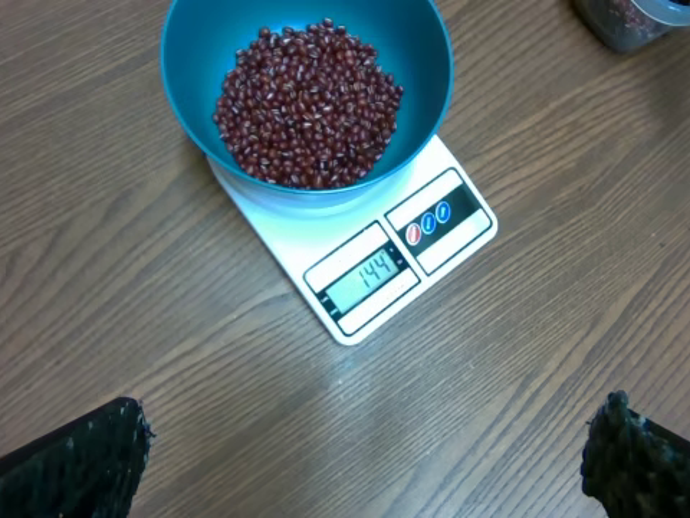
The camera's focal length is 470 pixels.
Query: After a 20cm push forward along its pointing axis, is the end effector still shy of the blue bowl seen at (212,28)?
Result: Yes
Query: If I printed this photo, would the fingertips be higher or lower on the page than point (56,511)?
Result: Higher
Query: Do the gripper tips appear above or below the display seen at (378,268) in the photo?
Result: Below
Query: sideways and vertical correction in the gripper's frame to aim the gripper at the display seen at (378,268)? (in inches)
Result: 0.1 to the right; 3.1 down
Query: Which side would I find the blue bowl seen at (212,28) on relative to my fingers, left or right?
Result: left
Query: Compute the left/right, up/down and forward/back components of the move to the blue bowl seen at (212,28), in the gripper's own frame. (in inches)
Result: 4.1 to the left; 3.0 up; 10.1 forward
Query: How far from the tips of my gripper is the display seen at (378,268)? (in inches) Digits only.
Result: 9.5
